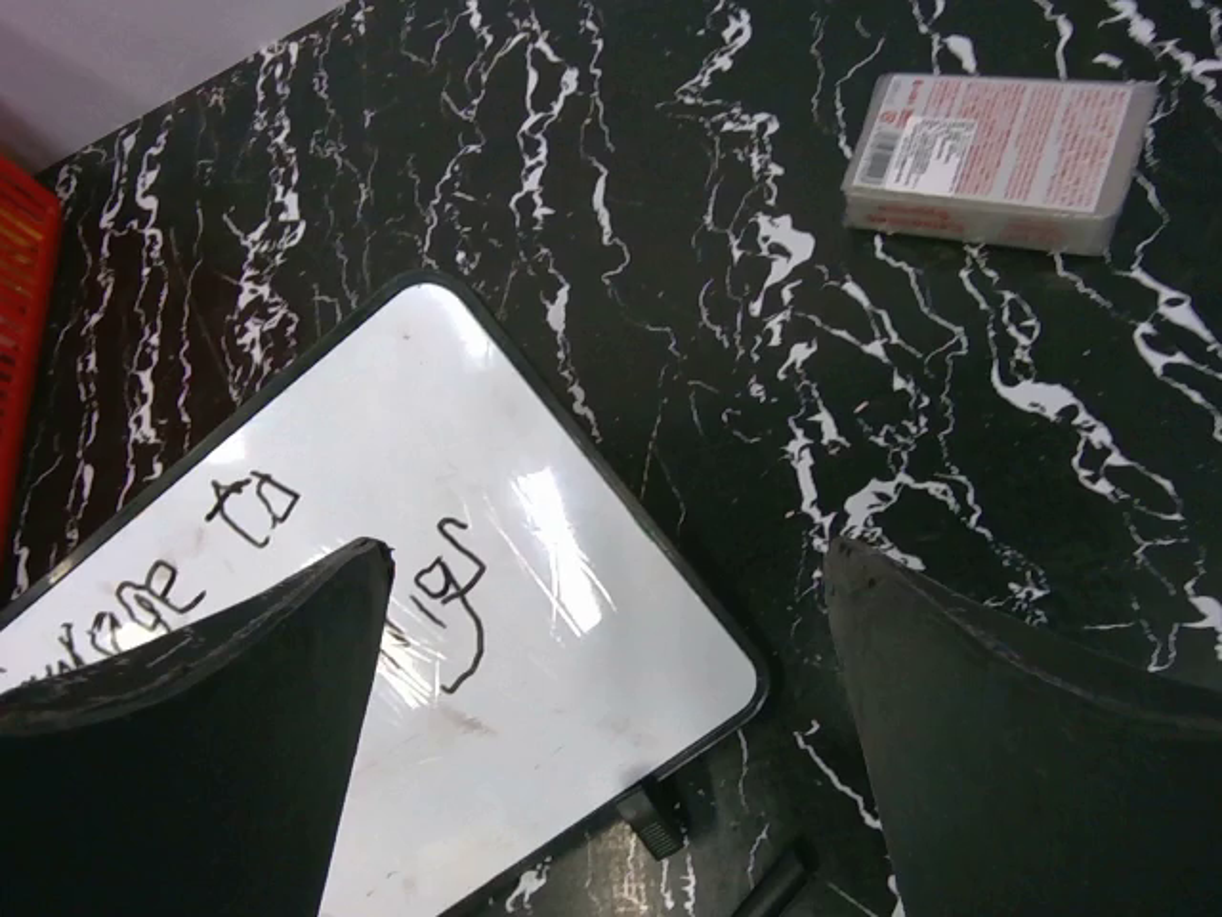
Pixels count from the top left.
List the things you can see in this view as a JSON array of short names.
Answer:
["whiteboard with handwriting", "packaged box with barcode label", "red-orange plastic basket", "black marbled surface", "black pen-like object", "two dark gripper fingers"]
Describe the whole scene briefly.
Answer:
A wrist or gripper camera looks down at a black surface with white marbling, with two dark gripper fingers at the bottom. A black-framed whiteboard with black handwriting lies at the lower left, and a small packaged box with printed text and a barcode is at the upper right. Part of a red-orange plastic item shows at the left edge.
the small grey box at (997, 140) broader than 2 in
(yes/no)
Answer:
Yes
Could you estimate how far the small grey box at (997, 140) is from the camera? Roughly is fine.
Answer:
13 in
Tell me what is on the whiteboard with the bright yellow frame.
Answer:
The frame is black; it has black handwriting.
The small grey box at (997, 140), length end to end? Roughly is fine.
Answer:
4 in
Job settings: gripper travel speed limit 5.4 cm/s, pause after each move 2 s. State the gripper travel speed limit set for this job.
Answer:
5.4 cm/s
